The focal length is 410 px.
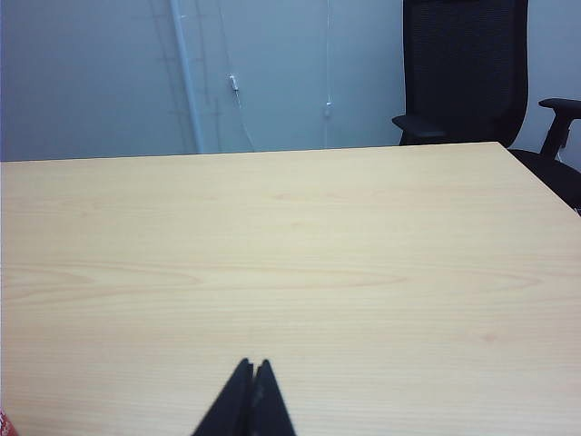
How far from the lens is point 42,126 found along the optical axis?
1954 millimetres

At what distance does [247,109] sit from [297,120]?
23.2 centimetres

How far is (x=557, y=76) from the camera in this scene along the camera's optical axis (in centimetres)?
165.0

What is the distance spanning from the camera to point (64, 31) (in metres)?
1.76

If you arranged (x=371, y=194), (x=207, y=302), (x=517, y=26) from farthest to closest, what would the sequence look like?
(x=517, y=26)
(x=371, y=194)
(x=207, y=302)

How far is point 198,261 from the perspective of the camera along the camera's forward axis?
43.1 centimetres

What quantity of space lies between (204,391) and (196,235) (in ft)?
0.73

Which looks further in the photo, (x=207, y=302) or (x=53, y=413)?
(x=207, y=302)

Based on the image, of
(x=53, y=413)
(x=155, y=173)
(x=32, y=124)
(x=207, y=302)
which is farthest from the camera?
(x=32, y=124)

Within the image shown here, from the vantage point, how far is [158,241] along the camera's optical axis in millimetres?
474

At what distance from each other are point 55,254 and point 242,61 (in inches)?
58.98

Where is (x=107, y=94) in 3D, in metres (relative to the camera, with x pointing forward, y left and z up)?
(1.876, 0.850, 0.554)

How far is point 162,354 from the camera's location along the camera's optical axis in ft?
1.05

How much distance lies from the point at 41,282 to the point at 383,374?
345 millimetres

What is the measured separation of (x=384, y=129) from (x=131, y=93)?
115.5 cm

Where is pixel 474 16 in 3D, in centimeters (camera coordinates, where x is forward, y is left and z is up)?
(131.2, -56.5, 63.2)

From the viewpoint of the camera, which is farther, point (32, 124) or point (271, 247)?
point (32, 124)

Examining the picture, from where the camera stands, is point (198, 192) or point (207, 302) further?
point (198, 192)

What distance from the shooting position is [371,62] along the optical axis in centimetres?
174.3

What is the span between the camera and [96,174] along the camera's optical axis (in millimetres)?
684

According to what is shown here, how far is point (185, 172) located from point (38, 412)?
43.9cm

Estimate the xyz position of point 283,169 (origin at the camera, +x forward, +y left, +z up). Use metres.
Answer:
(0.650, 0.019, 0.075)

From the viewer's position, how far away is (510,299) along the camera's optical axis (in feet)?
1.14
